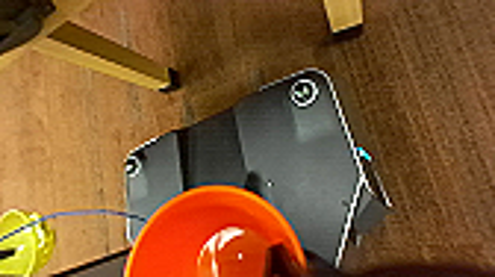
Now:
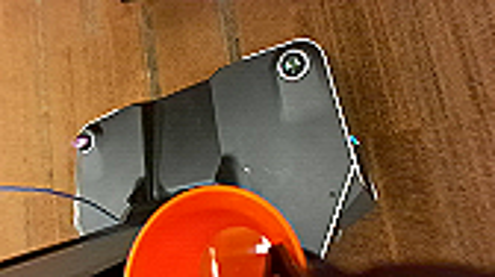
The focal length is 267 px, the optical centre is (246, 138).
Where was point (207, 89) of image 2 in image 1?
[231, 116]
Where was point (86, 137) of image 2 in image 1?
[132, 163]
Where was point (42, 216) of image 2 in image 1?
[97, 233]
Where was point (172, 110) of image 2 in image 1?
[206, 136]
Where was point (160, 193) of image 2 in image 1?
hidden
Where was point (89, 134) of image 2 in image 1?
[135, 159]
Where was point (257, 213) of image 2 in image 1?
on the gripper
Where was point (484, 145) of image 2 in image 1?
out of view
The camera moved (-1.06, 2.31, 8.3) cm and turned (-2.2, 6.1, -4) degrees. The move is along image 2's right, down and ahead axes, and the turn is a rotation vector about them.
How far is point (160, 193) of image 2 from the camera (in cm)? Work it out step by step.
Same point in image 1: hidden, so can't triangulate
Depth by eye: about 57.6 cm
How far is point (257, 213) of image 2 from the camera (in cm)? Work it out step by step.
Same point in image 1: it moves with the camera, so can't triangulate
Depth by eye: about 15.6 cm
